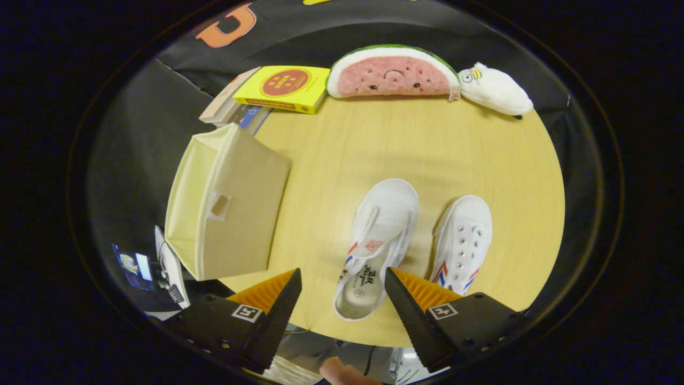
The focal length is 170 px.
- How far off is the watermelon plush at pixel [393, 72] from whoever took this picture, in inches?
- Its depth is about 9 in.
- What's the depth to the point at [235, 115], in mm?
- Depth: 371 mm.
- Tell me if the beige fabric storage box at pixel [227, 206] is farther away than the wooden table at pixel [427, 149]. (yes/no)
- No.
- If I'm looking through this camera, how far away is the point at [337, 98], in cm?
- Around 36 cm.
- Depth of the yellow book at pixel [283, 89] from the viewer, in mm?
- Roughly 331 mm.
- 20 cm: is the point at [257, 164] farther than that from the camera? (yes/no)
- Yes.
